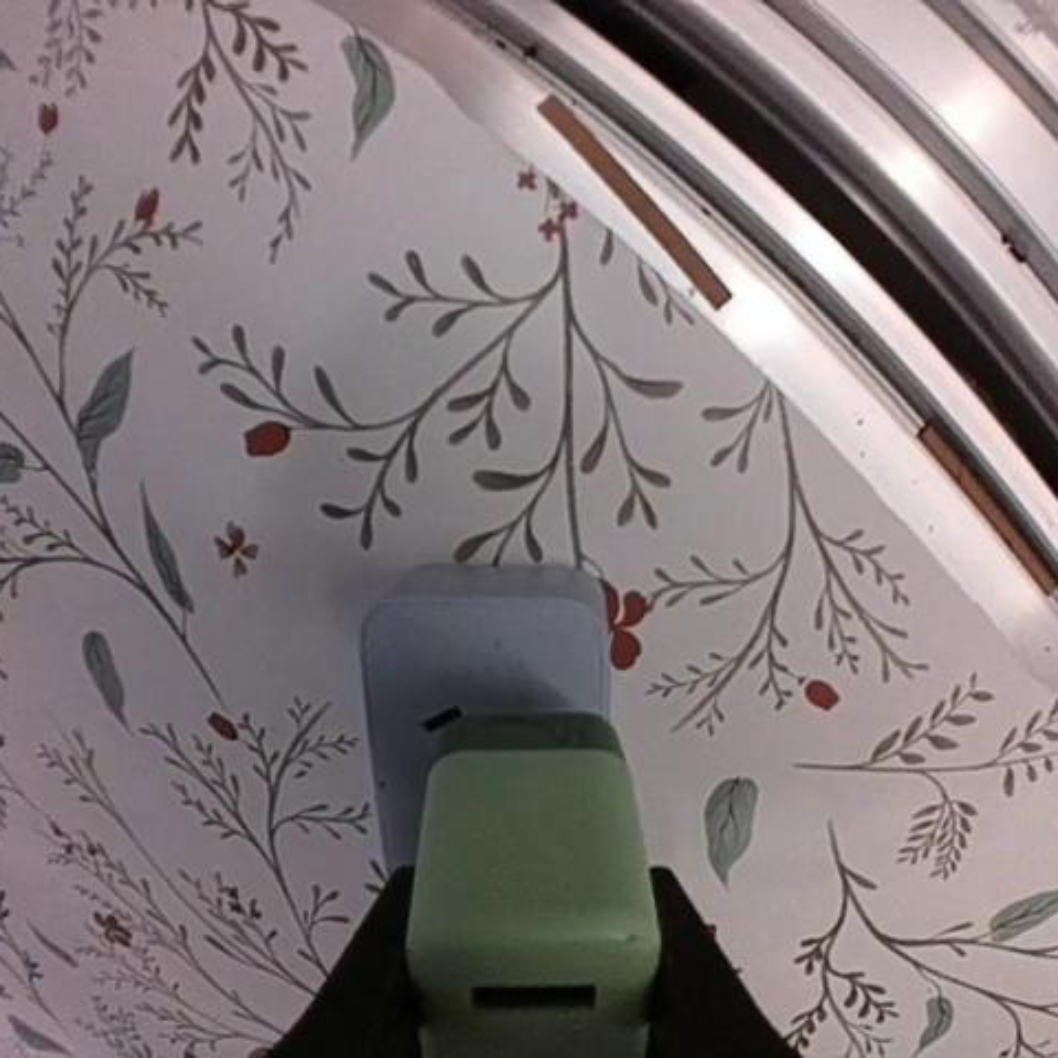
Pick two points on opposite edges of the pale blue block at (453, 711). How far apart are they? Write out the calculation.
Physical span ≈ 4.3 cm
Opposite edges: (367, 721), (608, 694)
Apparent span = √((608 - 367)² + (721 - 694)²) = 243 px
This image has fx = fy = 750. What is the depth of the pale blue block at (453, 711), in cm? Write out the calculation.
Depth = focal length × physical span / apparent span = 750 × 4.3 / 243 = 13.3 cm
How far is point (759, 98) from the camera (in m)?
0.141
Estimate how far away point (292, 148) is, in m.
0.138
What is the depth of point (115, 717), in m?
0.169
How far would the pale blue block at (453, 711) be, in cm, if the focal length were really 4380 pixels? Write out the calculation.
Depth = focal length × physical span / apparent span = 4380 × 4.3 / 243 = 77.5 cm
